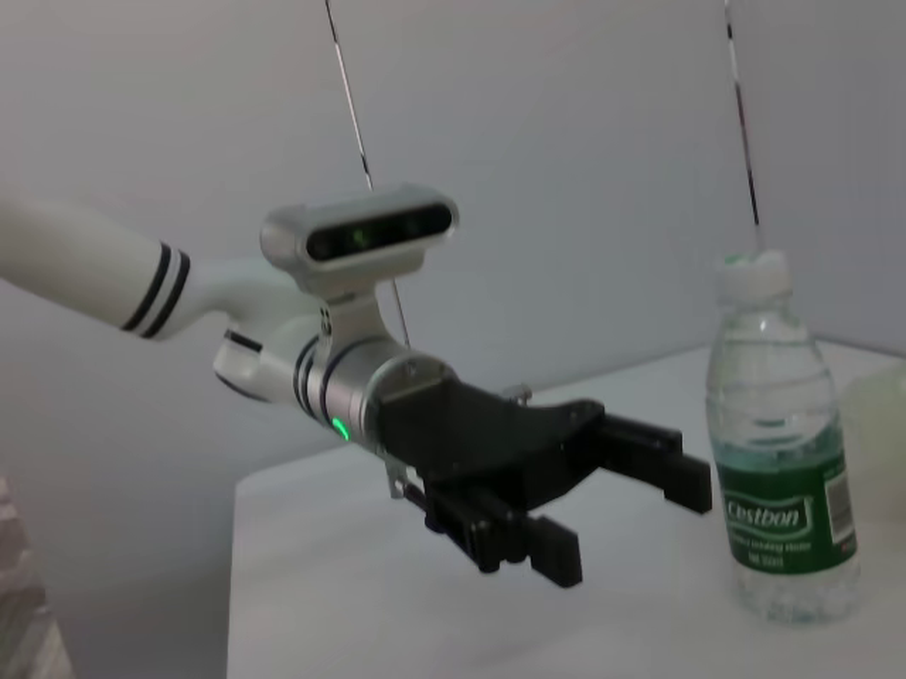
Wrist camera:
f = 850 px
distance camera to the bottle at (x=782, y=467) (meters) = 0.392
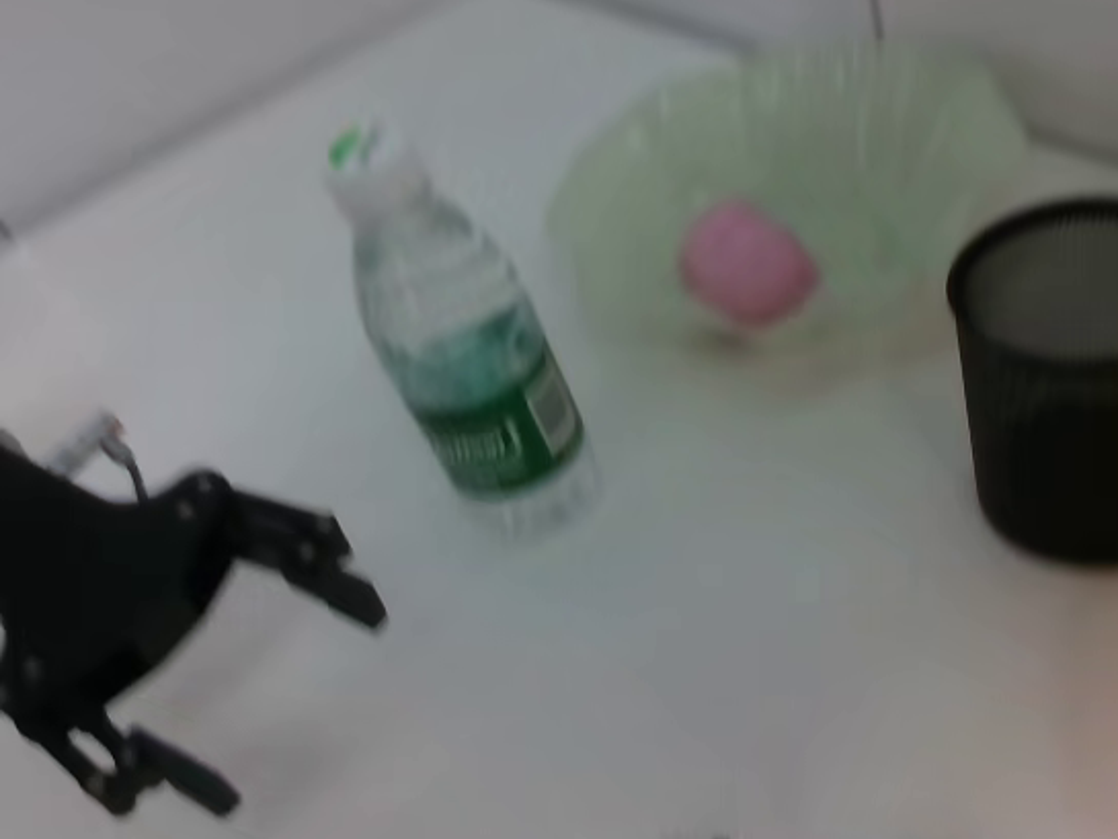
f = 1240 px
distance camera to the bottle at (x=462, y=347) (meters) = 0.436
